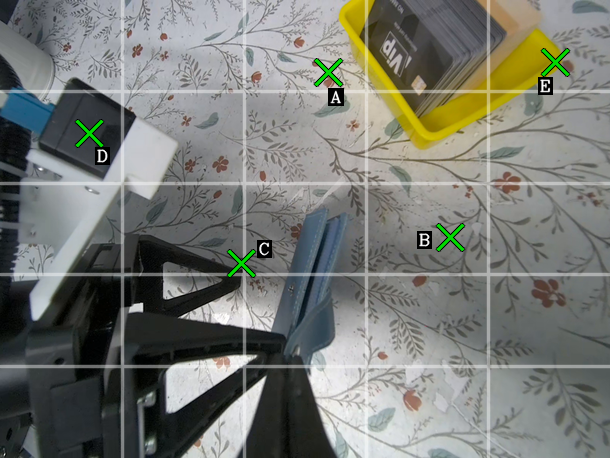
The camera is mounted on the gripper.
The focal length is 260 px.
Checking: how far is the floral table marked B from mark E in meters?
0.118 metres.
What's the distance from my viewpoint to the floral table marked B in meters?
0.202 metres.
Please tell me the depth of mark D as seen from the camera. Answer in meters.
0.092 metres.
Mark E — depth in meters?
0.168 metres.
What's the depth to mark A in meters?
0.244 metres.
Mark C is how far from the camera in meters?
0.231 metres.
